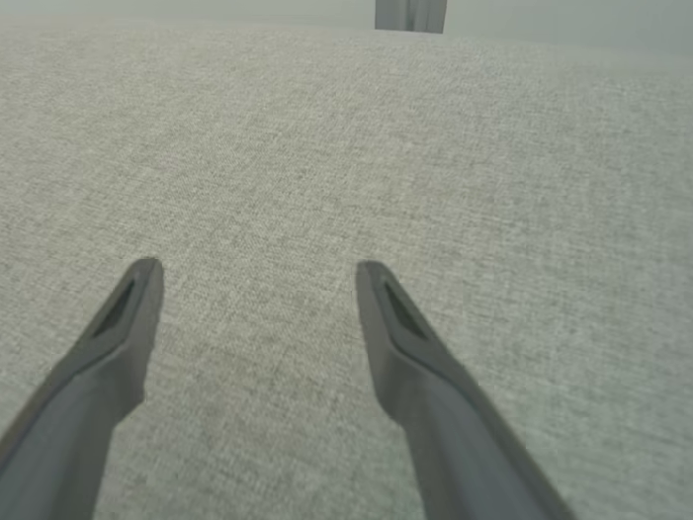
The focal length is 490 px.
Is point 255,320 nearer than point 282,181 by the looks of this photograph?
Yes

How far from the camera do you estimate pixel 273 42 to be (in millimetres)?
264

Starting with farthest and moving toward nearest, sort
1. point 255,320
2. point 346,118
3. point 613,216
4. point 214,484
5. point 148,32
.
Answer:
point 148,32 → point 346,118 → point 613,216 → point 255,320 → point 214,484

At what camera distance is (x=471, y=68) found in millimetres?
232

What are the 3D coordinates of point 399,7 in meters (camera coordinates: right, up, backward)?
(0.059, 0.282, -0.553)

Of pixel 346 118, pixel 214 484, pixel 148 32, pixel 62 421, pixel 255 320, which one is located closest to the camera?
pixel 62 421

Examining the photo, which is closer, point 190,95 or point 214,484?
point 214,484

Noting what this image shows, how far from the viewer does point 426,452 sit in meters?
0.08

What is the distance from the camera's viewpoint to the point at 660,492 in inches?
4.14

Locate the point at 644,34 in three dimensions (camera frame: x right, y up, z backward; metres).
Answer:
(0.277, 0.214, -0.508)

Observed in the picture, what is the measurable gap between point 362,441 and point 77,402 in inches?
2.44

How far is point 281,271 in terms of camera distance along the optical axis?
5.49 inches

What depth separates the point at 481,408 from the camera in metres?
0.08

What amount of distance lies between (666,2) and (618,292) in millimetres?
476

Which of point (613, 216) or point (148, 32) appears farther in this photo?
point (148, 32)

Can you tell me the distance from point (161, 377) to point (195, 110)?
13.2 cm

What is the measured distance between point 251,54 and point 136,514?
8.78 inches

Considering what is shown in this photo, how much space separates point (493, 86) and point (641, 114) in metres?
0.05

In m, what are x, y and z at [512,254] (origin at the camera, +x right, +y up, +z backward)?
(0.044, 0.002, -0.145)

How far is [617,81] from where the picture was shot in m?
0.22

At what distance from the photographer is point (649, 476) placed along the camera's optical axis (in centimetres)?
10.7

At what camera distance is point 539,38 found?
0.54m

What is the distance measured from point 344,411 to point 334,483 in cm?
1.5
